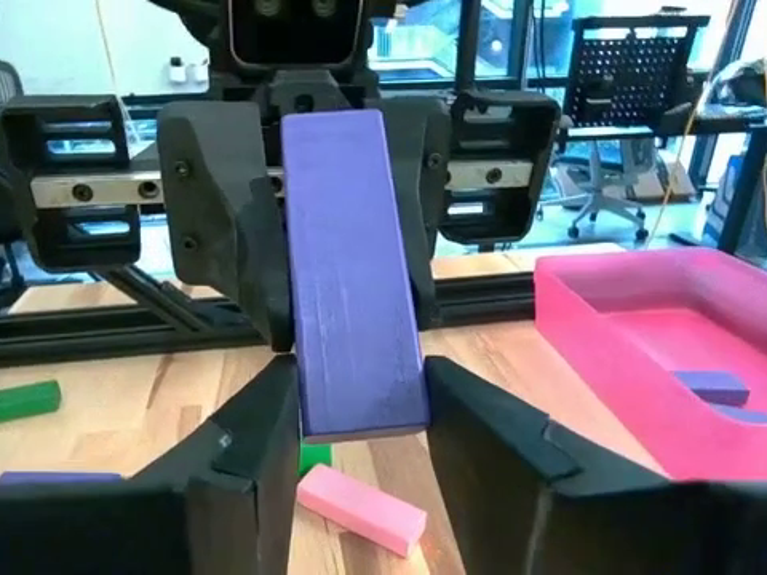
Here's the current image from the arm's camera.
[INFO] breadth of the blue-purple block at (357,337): 2.4 centimeters
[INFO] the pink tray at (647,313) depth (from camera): 52.2 centimeters
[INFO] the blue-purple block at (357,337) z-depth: 10.4 centimeters
